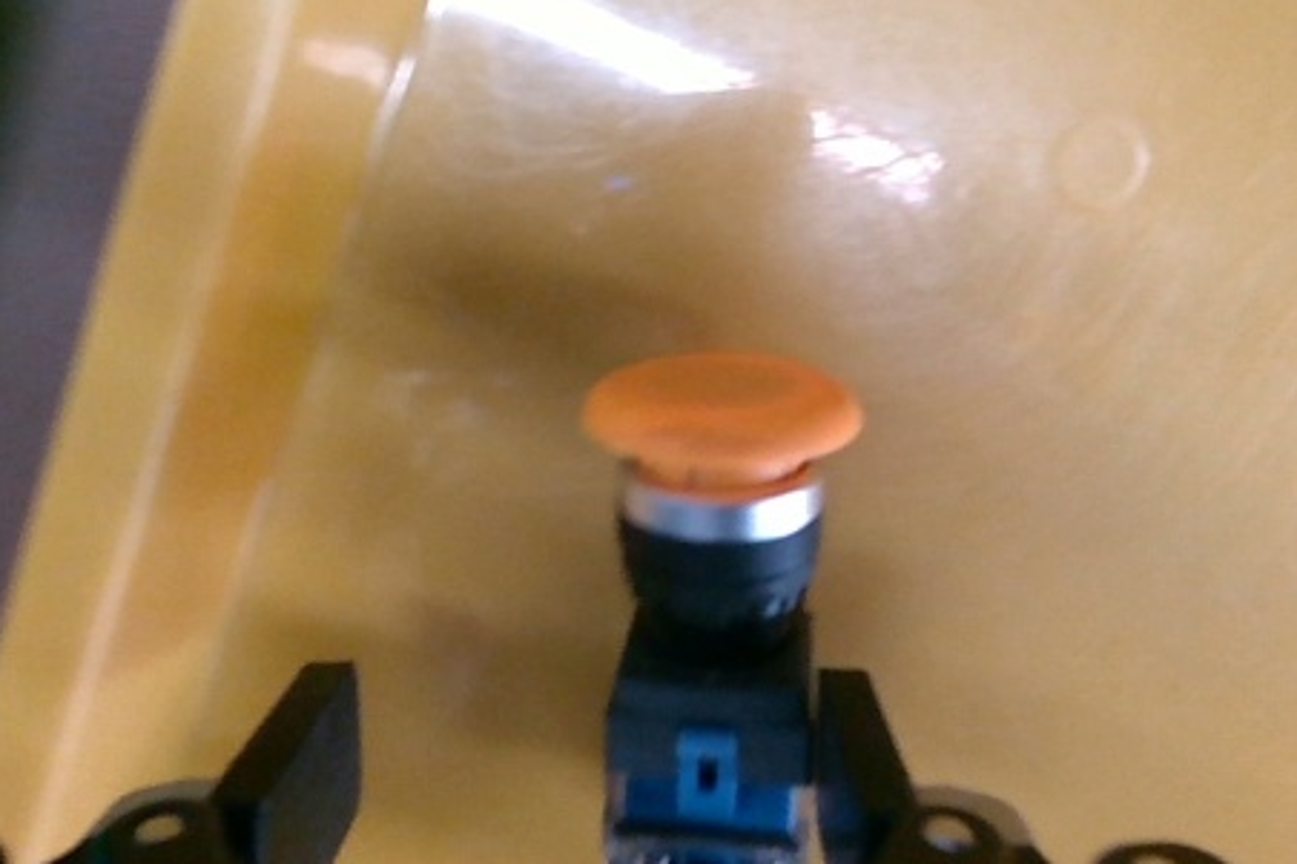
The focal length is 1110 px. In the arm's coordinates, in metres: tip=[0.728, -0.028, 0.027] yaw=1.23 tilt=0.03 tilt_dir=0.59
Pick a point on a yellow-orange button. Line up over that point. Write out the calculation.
Yellow-orange button: pixel (718, 572)
Spot straight below the gripper: (594, 721)
Gap right in the picture ≈ 0.018 m
Gap up in the picture ≈ 0.025 m
Picture right, in the arm's axes = (cos(yaw), sin(yaw)) = (cos(1.23), sin(1.23)) = (0.334, 0.942)
Picture up, in the arm's axes = (-sin(yaw), cos(yaw)) = (-0.942, 0.334)
Move = gap right × picture right + gap up × picture up = 0.018 × (0.334, 0.942) + 0.025 × (-0.942, 0.334) = (-0.018, 0.025) m
New position = tip + move = (0.728, -0.028) + (-0.018, 0.025) = (0.710, -0.003) m
Distance to move = √((-0.018)² + 0.025²) = 0.031 m
Lined up to begin with (within 0.02 m)? 0.031 ≥ 0.02, so no
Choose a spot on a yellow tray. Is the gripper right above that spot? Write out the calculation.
Yellow tray: pixel (1120, 58)
Spot straight below the gripper: (594, 721)
Gap right in the picture ≈ 0.083 m
Gap up in the picture ≈ 0.096 m
Picture right, in the arm's axes = (cos(yaw), sin(yaw)) = (cos(1.23), sin(1.23)) = (0.334, 0.942)
Picture up, in the arm's axes = (-sin(yaw), cos(yaw)) = (-0.942, 0.334)
Move = gap right × picture right + gap up × picture up = 0.083 × (0.334, 0.942) + 0.096 × (-0.942, 0.334) = (-0.063, 0.110) m
New position = tip + move = (0.728, -0.028) + (-0.063, 0.110) = (0.665, 0.082) m
Distance to move = √((-0.063)² + 0.110²) = 0.127 m
Lined up (within 0.02 m)? 0.127 ≥ 0.02, so no
